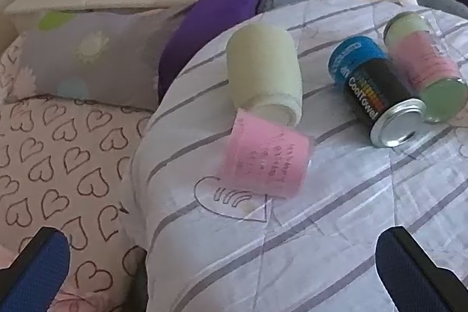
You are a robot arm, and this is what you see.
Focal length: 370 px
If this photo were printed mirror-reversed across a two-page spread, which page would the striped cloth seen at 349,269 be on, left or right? Left.
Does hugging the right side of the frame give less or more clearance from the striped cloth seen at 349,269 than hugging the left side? Less.
